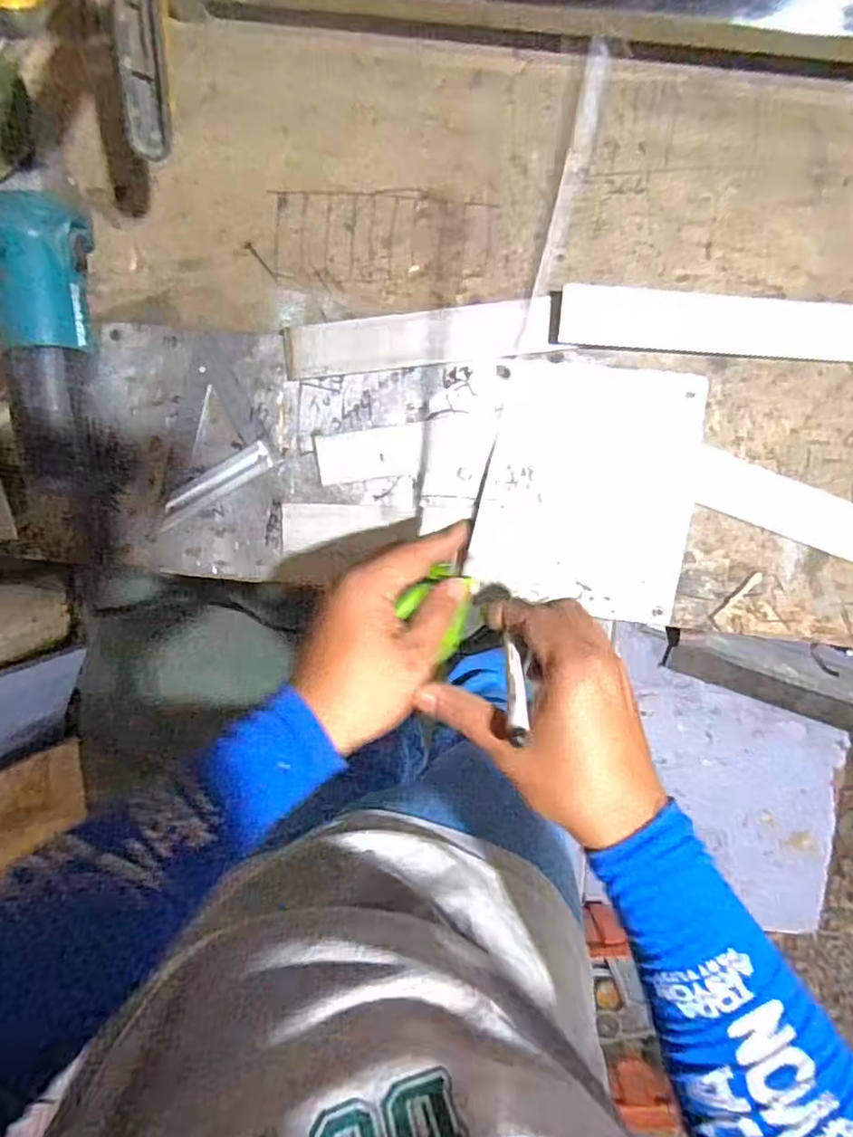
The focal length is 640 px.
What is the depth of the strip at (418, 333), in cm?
48.4
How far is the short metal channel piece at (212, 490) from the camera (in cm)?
51.1
